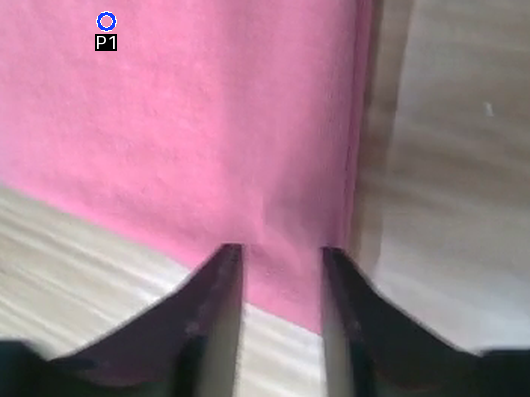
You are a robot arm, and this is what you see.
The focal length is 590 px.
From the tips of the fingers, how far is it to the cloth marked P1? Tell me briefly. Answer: The fingertips are 3.2 inches from the cloth marked P1.
